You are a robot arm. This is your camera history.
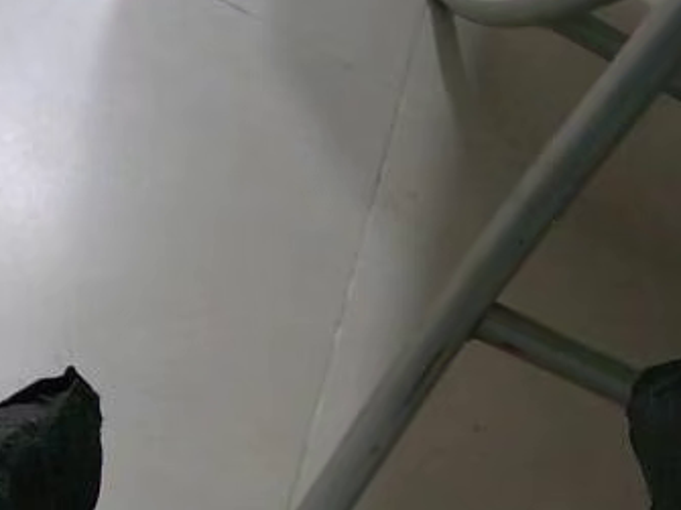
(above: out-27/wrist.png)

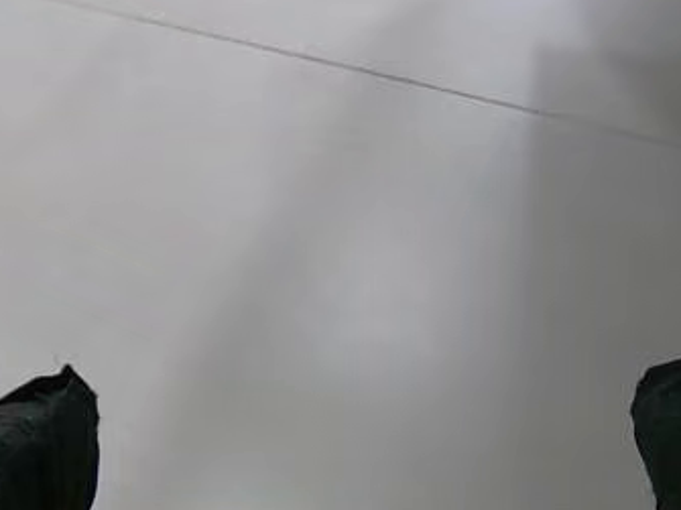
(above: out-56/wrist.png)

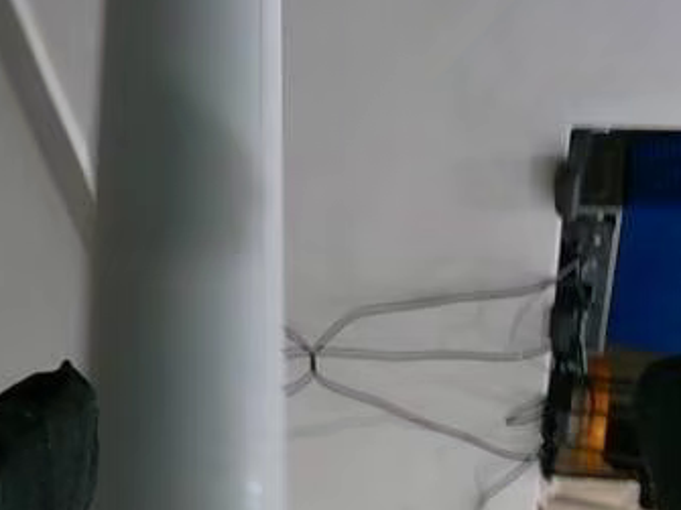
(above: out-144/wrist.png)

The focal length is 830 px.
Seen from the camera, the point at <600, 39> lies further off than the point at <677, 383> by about eighty-eight centimetres.
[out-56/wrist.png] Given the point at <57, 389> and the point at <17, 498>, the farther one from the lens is the point at <57, 389>.
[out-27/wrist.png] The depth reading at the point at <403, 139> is sixty-four centimetres.
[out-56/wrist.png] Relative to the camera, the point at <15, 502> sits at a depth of seven centimetres.
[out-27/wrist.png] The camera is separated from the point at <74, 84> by fifty-three centimetres.
